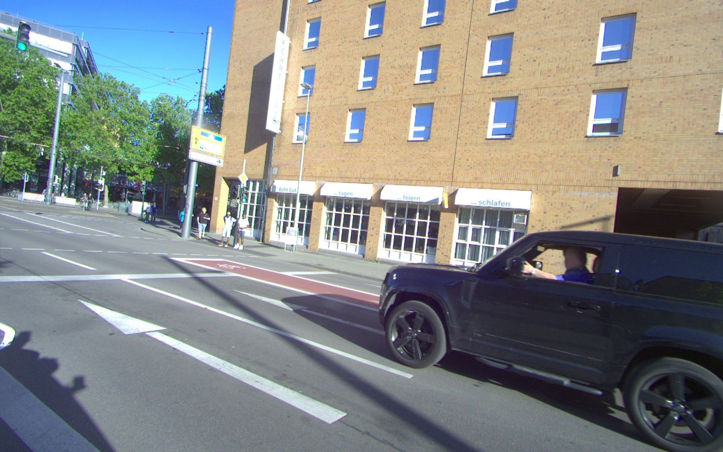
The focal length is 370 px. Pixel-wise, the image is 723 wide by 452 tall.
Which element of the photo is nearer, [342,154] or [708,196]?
[708,196]

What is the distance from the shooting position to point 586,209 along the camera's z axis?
47.6 feet

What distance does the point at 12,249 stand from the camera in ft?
31.2

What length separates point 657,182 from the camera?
44.0 ft

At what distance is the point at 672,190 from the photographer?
13771 mm

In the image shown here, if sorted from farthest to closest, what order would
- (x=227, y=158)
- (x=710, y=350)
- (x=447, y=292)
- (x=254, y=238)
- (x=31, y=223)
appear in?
(x=227, y=158) > (x=254, y=238) > (x=31, y=223) > (x=447, y=292) > (x=710, y=350)

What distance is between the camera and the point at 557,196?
15052 mm

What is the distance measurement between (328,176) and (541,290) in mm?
17974

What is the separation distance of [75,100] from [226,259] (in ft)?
200

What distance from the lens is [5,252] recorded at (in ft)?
29.4

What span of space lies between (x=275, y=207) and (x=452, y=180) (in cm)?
1137

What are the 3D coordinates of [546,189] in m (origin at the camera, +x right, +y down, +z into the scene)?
(7.57, -1.85, 15.28)

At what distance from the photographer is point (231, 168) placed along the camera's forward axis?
25.6 meters

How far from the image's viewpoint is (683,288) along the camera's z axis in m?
3.52

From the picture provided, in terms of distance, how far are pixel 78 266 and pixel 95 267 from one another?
377 mm

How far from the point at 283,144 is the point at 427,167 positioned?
9761mm

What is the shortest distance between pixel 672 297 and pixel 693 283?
0.23 metres

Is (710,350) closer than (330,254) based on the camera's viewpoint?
Yes

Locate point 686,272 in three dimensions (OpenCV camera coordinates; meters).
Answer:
(3.05, 0.33, 3.51)

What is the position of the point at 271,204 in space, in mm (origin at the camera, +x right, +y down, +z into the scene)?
(-5767, -1911, 23288)

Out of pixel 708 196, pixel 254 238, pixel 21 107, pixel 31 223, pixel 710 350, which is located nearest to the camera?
pixel 710 350

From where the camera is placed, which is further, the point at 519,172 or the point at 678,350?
the point at 519,172

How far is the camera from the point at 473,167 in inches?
665
